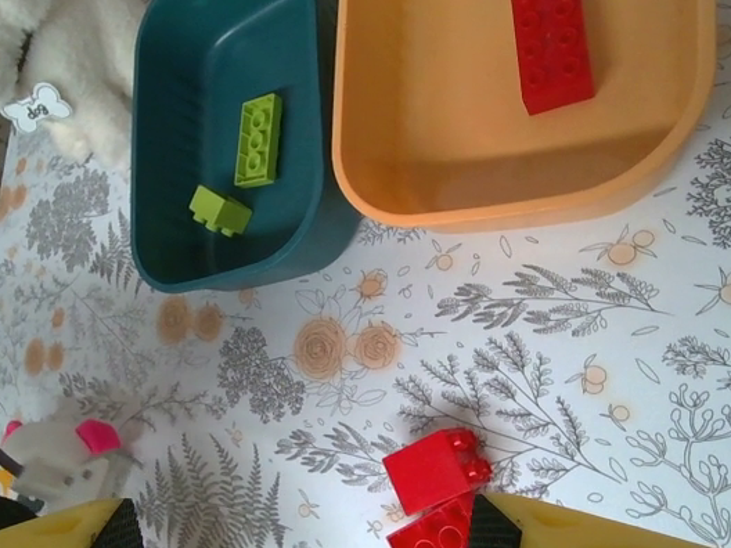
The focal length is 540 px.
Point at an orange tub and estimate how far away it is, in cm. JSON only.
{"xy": [438, 145], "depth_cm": 32.0}
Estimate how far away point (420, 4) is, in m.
0.337
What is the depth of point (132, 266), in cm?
48.6
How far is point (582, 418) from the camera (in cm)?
26.0
